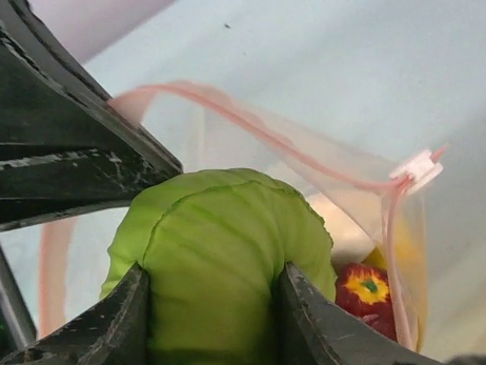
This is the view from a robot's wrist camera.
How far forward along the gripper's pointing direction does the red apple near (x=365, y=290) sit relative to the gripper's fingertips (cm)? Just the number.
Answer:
4.6
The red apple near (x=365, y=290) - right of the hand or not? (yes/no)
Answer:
yes
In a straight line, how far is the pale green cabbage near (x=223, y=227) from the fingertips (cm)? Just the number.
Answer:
2.5
